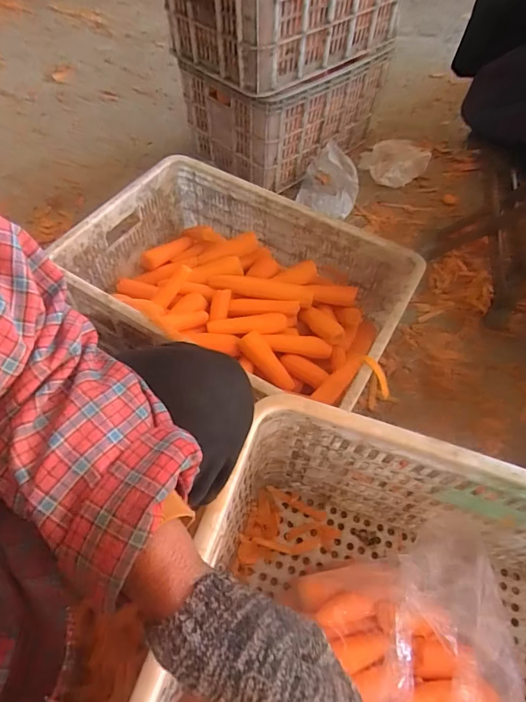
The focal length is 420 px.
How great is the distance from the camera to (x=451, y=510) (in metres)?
0.55

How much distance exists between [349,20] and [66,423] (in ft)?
3.00

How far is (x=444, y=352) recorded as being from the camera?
861mm

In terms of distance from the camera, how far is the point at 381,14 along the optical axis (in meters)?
0.85

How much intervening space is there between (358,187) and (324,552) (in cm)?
83.3

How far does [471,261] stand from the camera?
0.97 metres

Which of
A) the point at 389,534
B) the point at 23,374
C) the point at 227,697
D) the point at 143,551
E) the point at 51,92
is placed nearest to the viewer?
the point at 227,697

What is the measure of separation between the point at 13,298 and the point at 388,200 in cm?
100.2

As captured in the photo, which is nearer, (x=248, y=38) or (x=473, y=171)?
(x=248, y=38)

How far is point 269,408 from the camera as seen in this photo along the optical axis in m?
0.47

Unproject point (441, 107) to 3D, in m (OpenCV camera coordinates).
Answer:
(0.530, -0.723, 1.251)

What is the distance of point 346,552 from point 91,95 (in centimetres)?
143.0

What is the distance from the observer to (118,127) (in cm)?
122.6

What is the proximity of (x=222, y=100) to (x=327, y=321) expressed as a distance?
57.4 cm

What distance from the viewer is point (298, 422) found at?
1.611 feet

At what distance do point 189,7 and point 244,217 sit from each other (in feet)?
1.45

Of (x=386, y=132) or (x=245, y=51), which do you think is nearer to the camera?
(x=245, y=51)

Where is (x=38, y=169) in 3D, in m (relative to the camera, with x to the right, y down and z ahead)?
(-0.638, -0.516, 1.198)

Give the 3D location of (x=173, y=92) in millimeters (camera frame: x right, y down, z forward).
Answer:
(-253, -736, 1198)

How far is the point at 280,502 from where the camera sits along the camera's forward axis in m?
0.70

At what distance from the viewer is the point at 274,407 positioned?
0.47m

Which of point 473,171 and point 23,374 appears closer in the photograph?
point 23,374

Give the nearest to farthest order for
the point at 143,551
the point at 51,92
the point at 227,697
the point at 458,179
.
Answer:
1. the point at 227,697
2. the point at 143,551
3. the point at 458,179
4. the point at 51,92
